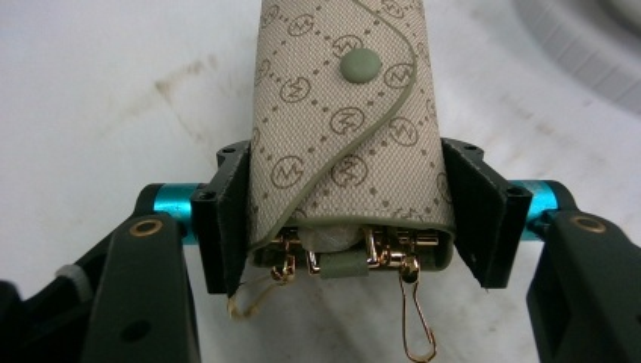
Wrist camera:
In this image, which is closer: pixel (526, 74) or the key case near (340, 114)?
Answer: key case near (340, 114)
What's the range from the camera to pixel (321, 197)? Answer in centimeters.
Answer: 8.3
Between pixel (541, 80) and pixel (321, 197), what's the distance? Answer in centimeters.
Answer: 13.2
Depth reading at pixel (457, 316)? Answer in centimeters.
Answer: 10.5
I want the one farther from the camera, pixel (541, 80) or pixel (244, 224).
Answer: pixel (541, 80)
Guess how far pixel (353, 138) is from the lens. Answer in centimeters.
Answer: 8.6
Range to pixel (139, 120)? Answer in centimeters.
Answer: 14.0
